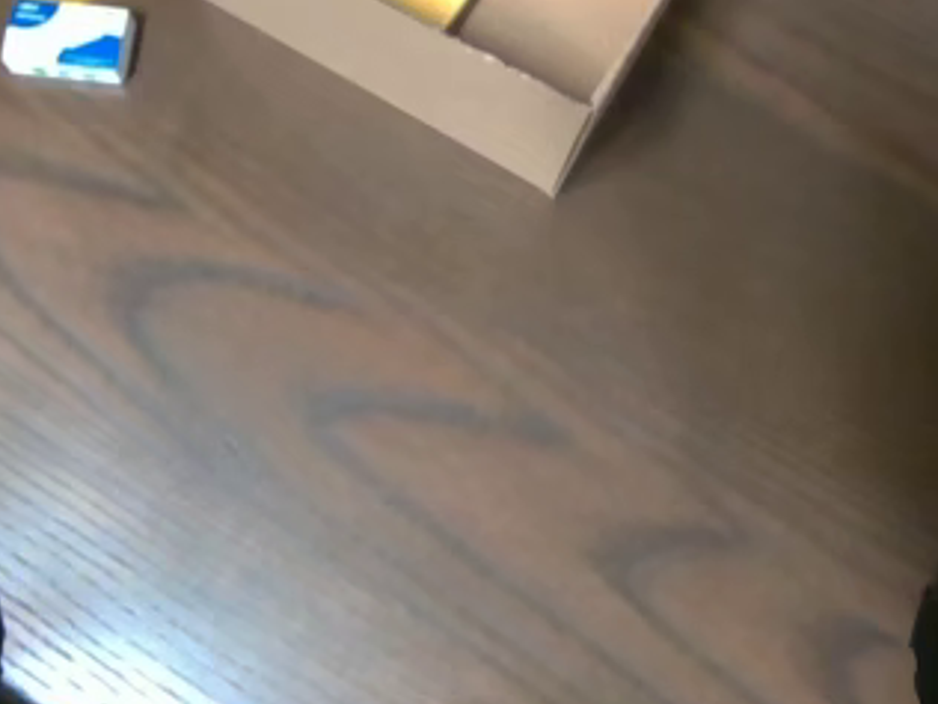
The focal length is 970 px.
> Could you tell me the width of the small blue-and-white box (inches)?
1.4 inches
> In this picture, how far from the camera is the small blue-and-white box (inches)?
16.9 inches
